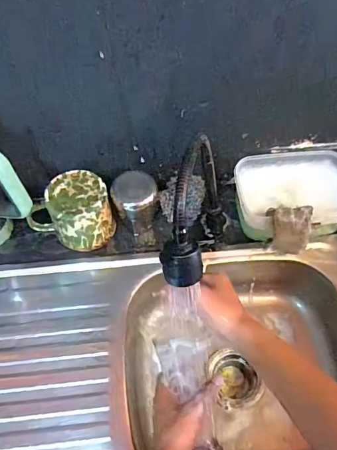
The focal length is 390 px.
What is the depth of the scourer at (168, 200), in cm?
70.6
